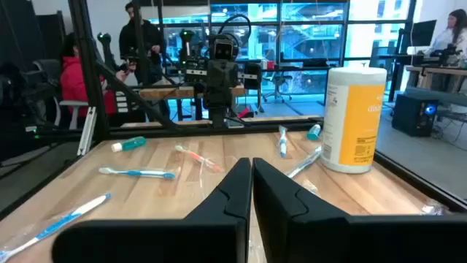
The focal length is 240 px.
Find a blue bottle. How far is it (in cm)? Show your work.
Position in the image: (136, 142)
Edge pixels: (112, 150), (145, 139)
Size in pixels = √((145 - 112)² + (150 - 139)²) = 35 px
True size ≈ 9.2 cm
Distance from the camera = focal length × true size / size in pixels = 240 × 9.2 / 35 = 63.1 cm
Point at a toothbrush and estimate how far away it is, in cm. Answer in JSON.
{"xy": [91, 204], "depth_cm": 40.5}
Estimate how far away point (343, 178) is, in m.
0.481
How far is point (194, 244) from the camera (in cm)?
3.4
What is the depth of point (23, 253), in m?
0.317
